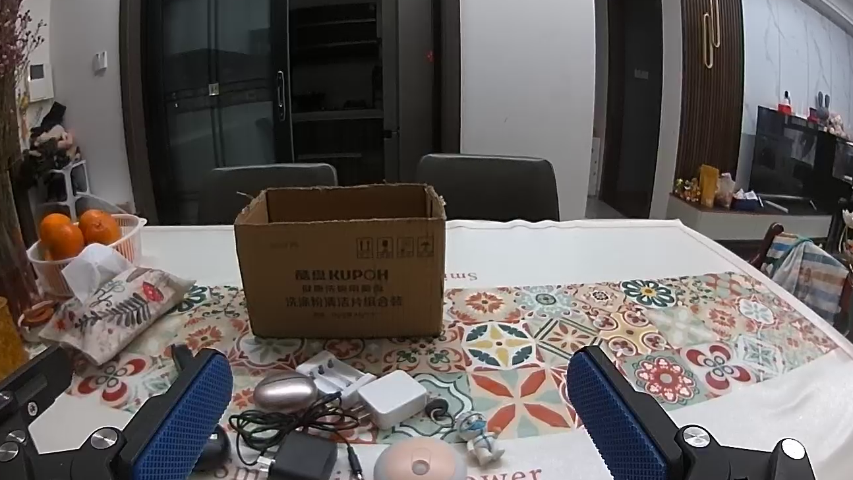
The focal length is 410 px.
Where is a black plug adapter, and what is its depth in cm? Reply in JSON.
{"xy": [302, 465], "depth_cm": 26.7}
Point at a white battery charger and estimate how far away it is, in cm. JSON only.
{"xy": [336, 370], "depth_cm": 41.0}
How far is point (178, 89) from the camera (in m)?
1.635
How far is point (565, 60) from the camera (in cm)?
147.2
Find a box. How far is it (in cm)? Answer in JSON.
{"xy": [339, 262], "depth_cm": 42.8}
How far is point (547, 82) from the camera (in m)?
1.507
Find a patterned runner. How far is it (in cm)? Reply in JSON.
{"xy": [622, 340], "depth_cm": 44.1}
